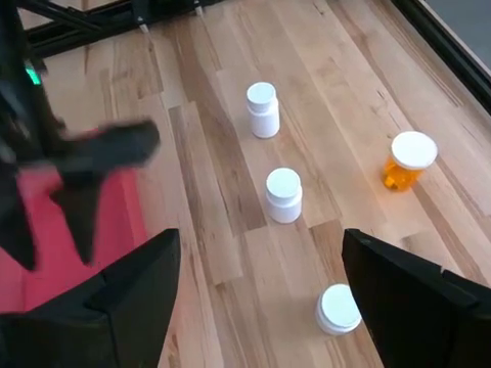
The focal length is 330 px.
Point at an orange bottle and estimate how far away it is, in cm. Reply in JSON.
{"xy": [414, 148], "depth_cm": 34.8}
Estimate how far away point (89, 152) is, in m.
0.196
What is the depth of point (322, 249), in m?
0.379
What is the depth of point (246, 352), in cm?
34.2
